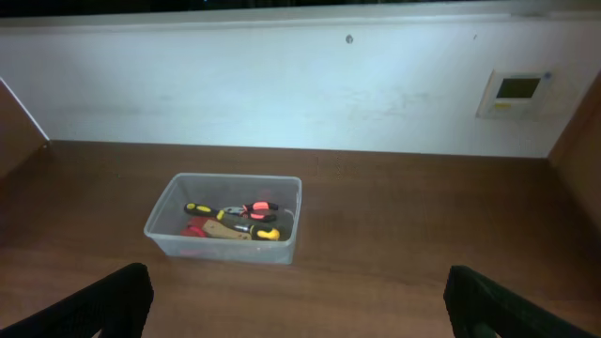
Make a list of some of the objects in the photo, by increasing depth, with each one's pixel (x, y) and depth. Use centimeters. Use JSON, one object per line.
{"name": "yellow black screwdriver", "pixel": [257, 230], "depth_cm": 69.7}
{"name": "clear plastic bin", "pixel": [167, 218], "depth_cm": 70.0}
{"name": "white wall thermostat", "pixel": [507, 95], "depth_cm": 74.8}
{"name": "red tool", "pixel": [258, 211], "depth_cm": 75.6}

